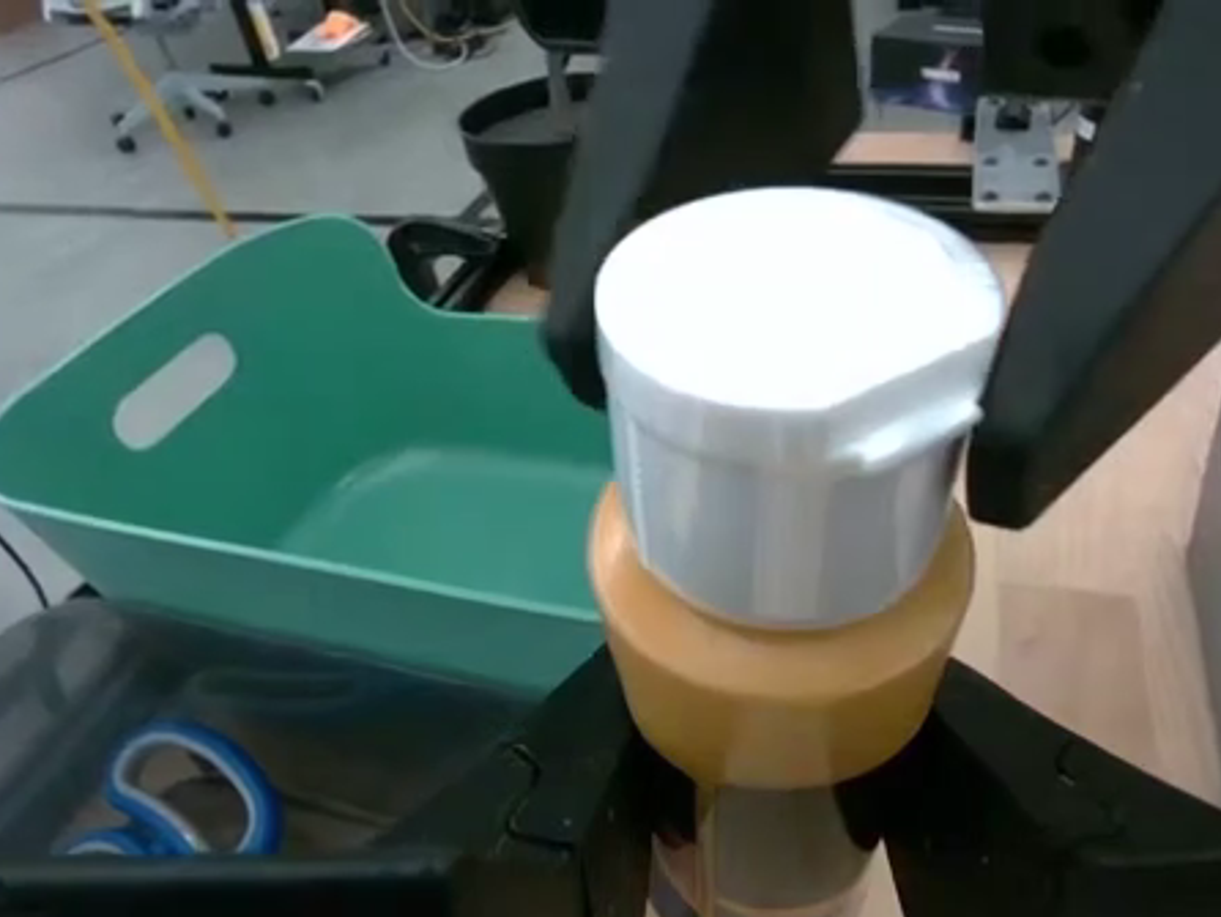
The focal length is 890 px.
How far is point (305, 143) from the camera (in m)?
3.30
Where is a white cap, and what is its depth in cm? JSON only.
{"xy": [803, 305], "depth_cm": 6.4}
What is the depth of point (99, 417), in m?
0.30
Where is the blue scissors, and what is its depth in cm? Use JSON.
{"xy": [157, 833], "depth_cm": 26.6}
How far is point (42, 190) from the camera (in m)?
3.21
